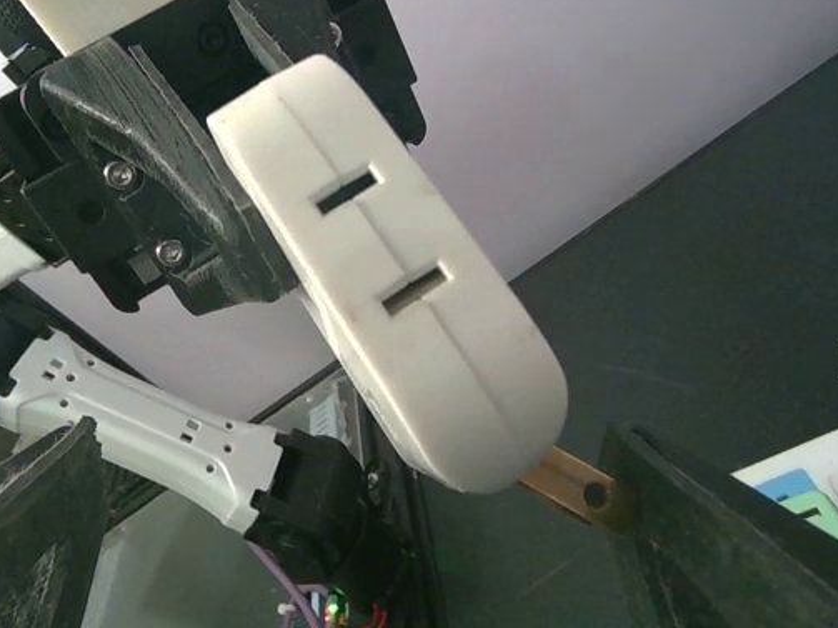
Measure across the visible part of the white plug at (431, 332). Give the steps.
Real span ~ 5.0 cm
Edge pixels: (269, 79), (522, 475)
Span in pixels = sqrt((522 - 269)**2 + (475 - 79)**2) = 470 px
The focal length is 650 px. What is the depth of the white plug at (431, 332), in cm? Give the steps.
Distance = focal length * real span / span in pixels = 650 * 5.0 / 470 = 6.9 cm
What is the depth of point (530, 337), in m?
0.063
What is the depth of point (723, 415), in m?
0.432
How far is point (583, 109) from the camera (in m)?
0.651
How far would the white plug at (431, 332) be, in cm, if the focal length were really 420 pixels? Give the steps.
Distance = focal length * real span / span in pixels = 420 * 5.0 / 470 = 4.5 cm
